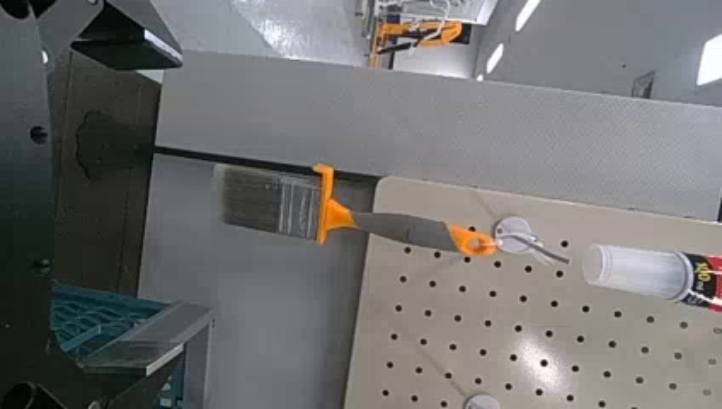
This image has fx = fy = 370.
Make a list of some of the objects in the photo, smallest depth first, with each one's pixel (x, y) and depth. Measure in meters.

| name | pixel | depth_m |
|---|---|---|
| clear capped spray can | [687, 278] | 0.236 |
| teal plastic crate | [84, 321] | 0.263 |
| orange and gray paintbrush | [302, 207] | 0.302 |
| white plastic hook | [513, 234] | 0.344 |
| beige pegboard | [435, 329] | 0.359 |

